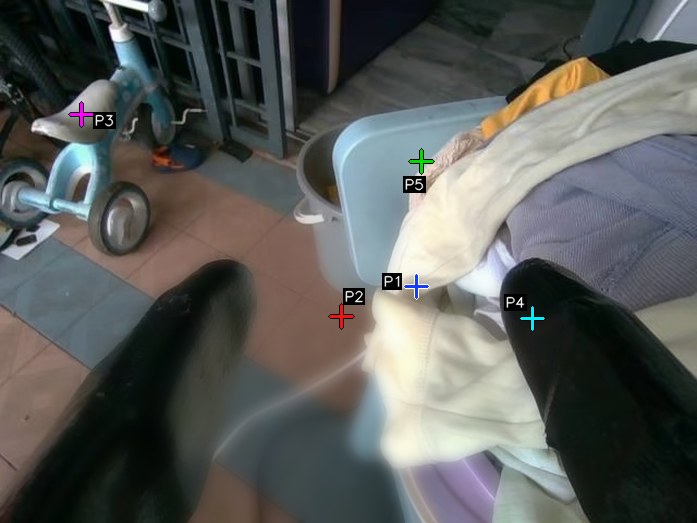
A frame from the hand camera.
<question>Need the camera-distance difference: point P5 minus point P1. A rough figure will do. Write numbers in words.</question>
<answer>Eight centimetres.</answer>
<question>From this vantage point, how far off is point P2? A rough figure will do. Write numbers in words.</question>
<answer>One hundred centimetres.</answer>
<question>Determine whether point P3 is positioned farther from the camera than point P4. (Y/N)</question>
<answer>Y.</answer>
